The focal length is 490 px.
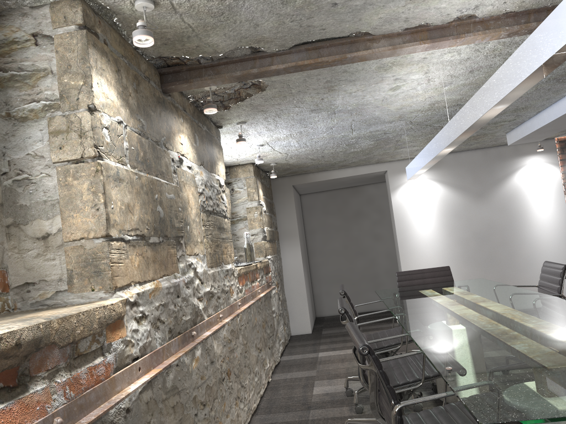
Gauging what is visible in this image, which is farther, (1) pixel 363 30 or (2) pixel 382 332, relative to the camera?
(2) pixel 382 332

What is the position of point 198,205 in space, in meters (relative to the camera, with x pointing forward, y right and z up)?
(2.86, -0.49, 0.04)

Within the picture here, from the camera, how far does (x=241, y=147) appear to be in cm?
455

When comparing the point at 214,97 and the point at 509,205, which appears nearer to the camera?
the point at 214,97

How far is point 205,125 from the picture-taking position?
3.31 metres

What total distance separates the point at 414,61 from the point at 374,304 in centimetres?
555

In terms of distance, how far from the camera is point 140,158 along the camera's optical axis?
6.78 feet

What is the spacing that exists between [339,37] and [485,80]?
1.47 meters

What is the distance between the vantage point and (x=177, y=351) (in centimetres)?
210

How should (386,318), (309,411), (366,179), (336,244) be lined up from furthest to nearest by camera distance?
(336,244) → (366,179) → (309,411) → (386,318)

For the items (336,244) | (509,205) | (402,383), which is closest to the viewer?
(402,383)

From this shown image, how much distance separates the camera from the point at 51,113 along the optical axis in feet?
5.68

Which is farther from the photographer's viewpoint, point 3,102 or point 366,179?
point 366,179

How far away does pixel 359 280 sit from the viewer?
25.8 feet

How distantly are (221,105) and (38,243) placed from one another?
1793 mm

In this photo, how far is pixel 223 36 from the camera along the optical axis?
220 cm

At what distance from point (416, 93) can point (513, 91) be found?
1768 millimetres

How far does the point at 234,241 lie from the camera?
17.6 ft

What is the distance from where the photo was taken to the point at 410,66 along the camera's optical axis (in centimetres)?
292

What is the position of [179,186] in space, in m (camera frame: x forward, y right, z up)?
(2.56, -0.54, 0.13)

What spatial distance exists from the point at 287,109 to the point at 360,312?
507 cm

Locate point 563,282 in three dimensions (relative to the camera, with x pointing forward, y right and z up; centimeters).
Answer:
(320, 183, -46)

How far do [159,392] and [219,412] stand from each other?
89 centimetres
